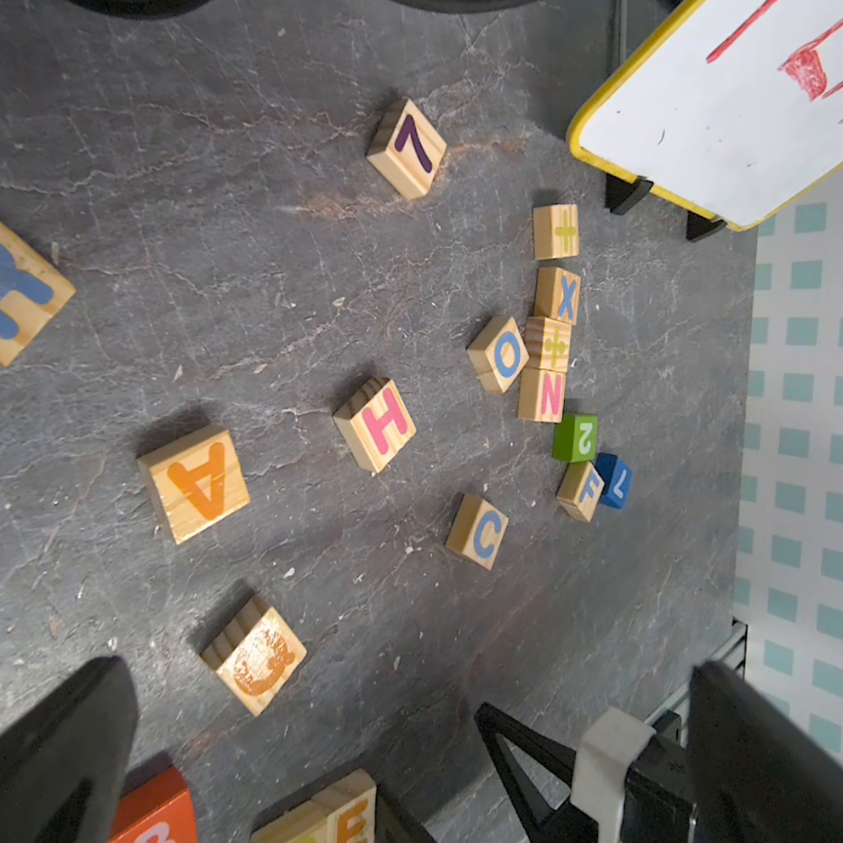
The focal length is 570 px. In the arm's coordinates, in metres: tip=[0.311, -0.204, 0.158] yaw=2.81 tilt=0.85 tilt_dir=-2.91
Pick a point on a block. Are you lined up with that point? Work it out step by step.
Block: pixel (195, 481)
Spot straight below the gripper: (117, 508)
Offset right in the picture ~ 0.021 m
Offset up in the picture ~ 0.007 m
Picture right, in the arm's axes = (cos(yaw), sin(yaw)) = (cos(2.81), sin(2.81)) = (-0.946, 0.326)
Picture up, in the arm's axes = (-sin(yaw), cos(yaw)) = (-0.326, -0.946)
Move = offset right * picture right + offset up * picture up = 0.021 * (-0.946, 0.326) + 0.007 * (-0.326, -0.946) = (-0.022, 0.000) m
Target = tip + move = (0.311, -0.204) + (-0.022, 0.000) = (0.289, -0.204) m
Distance to move = sqrt((-0.022)**2 + 0.000**2) = 0.022 m
Lined up (within 0.02 m)? 0.022 >= 0.02, so no
